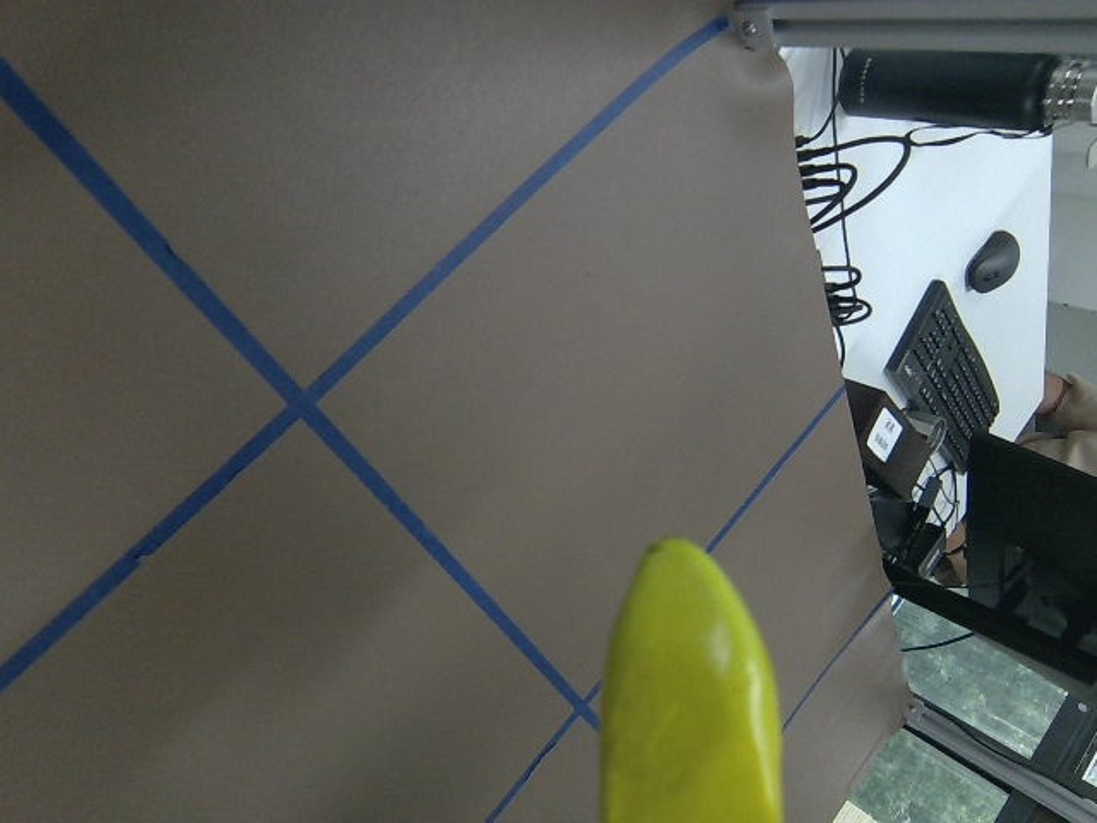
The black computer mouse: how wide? 3.8 inches
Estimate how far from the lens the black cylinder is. 26.9 inches
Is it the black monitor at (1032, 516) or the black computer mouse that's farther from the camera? the black computer mouse
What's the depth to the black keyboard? 45.3 inches
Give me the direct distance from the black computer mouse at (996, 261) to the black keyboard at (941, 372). 6.9 inches
